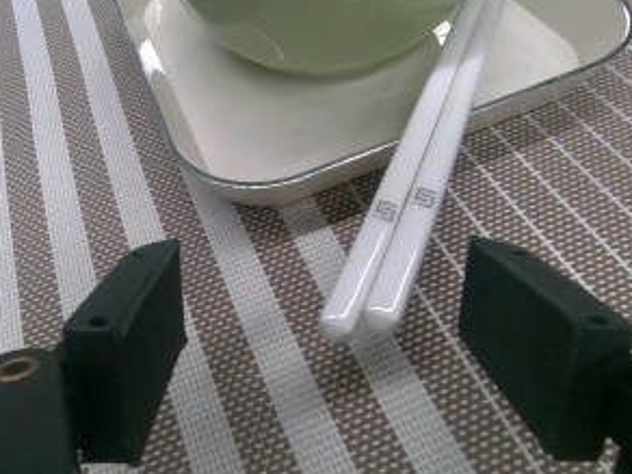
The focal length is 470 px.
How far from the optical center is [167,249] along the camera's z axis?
3.46 inches

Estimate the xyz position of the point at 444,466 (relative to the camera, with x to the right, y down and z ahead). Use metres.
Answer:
(0.028, 0.050, 0.104)

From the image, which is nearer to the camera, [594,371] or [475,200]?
[594,371]

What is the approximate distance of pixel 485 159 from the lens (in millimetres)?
151

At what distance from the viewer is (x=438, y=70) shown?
0.450 ft

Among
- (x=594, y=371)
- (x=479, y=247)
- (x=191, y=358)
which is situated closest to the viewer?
(x=594, y=371)

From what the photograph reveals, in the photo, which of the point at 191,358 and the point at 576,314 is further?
the point at 191,358

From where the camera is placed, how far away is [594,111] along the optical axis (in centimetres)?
16.0

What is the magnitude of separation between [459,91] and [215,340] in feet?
0.309

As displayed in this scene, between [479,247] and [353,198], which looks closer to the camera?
[479,247]

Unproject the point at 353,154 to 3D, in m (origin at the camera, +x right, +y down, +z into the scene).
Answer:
(0.010, -0.022, 0.126)

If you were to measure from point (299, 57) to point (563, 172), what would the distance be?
87 mm

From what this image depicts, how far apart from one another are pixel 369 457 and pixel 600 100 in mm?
137

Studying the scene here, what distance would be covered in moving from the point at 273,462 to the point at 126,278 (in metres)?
0.056

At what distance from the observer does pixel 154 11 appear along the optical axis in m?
0.198

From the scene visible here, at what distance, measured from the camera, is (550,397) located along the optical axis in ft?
0.239

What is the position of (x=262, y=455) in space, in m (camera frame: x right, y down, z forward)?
(-0.012, 0.050, 0.105)

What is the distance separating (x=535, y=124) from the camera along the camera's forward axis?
0.158 m

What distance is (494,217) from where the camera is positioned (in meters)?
0.139

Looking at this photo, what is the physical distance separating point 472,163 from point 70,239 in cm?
12.7

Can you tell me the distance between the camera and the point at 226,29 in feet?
0.460

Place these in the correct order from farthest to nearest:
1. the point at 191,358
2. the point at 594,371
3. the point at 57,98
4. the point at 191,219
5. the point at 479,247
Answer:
the point at 57,98 → the point at 191,219 → the point at 191,358 → the point at 479,247 → the point at 594,371

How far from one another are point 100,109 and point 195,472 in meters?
0.133
